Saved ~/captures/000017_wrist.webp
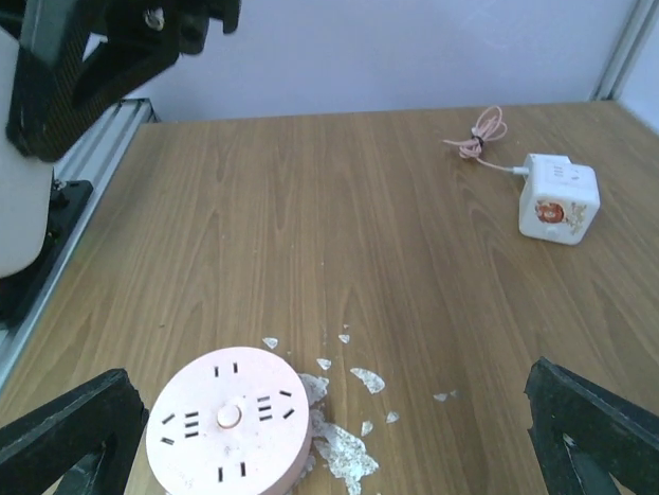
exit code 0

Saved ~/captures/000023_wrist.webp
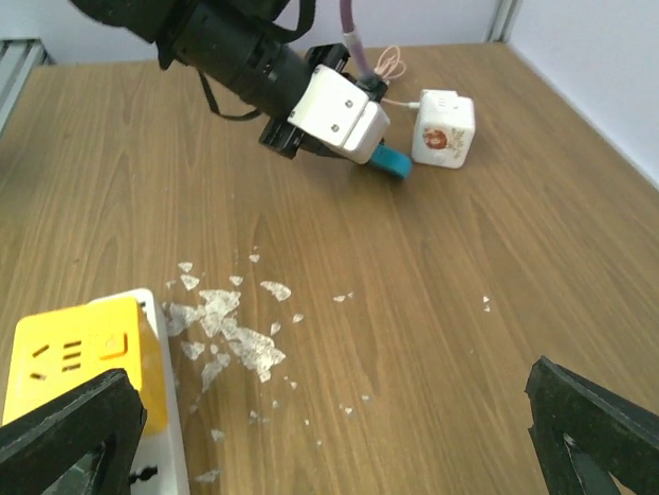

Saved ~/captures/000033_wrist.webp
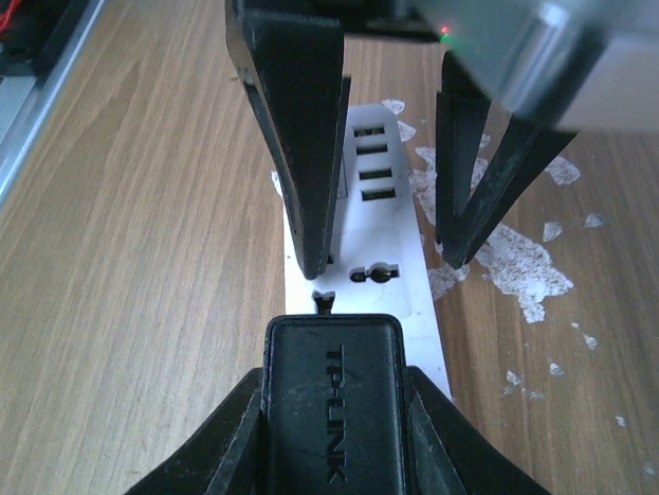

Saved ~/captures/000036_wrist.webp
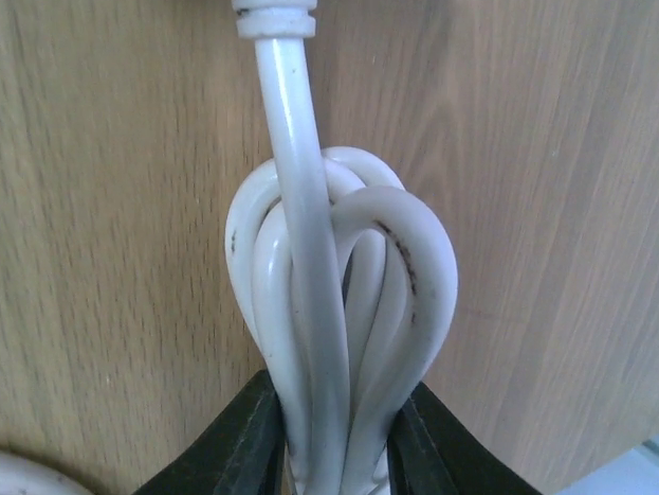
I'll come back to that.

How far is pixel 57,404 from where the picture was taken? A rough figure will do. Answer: Approx. 3 inches
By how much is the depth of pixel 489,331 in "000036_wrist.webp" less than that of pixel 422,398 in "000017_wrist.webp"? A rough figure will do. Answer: 6 inches
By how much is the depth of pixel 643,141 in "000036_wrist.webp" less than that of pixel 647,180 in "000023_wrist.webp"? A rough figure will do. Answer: 13 inches
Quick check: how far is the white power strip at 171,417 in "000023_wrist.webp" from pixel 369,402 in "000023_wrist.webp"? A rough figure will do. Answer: Approx. 5 inches
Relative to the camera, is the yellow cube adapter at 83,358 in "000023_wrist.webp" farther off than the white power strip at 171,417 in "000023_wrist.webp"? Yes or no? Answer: No
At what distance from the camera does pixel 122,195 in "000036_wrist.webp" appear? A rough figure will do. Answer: Approx. 3 inches
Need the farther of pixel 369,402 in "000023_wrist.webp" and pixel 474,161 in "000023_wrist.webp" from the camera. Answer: Pixel 474,161 in "000023_wrist.webp"
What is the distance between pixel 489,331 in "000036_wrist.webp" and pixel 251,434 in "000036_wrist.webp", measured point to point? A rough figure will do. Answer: Approx. 4 inches
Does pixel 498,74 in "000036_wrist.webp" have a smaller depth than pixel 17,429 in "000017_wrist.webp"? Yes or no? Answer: No
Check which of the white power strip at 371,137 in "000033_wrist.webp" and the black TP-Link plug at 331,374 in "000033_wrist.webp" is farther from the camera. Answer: The white power strip
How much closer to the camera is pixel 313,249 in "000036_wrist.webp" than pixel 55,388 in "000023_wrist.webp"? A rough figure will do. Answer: 5 inches
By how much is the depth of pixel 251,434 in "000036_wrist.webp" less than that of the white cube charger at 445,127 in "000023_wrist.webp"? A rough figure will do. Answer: 14 inches
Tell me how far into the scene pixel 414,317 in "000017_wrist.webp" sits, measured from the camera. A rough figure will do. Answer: Approx. 14 inches
